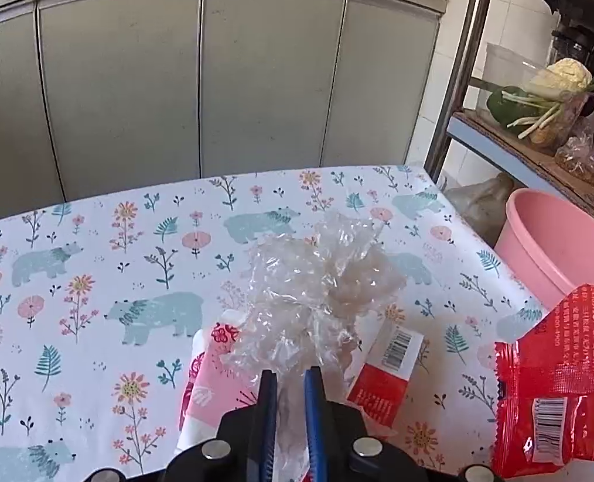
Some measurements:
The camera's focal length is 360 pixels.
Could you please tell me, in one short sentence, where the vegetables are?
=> The vegetables are in a clear container on the shelf at the upper right.
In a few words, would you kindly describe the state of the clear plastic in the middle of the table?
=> Crumpled and bunched up
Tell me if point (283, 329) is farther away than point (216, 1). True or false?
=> False.
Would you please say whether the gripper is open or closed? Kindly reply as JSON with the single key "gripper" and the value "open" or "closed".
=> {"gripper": "open"}
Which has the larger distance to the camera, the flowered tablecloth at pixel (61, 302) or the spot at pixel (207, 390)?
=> The flowered tablecloth.
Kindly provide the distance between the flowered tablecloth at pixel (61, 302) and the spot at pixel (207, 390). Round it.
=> Approx. 14 centimetres.
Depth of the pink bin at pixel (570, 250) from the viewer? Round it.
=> Approx. 40 centimetres.
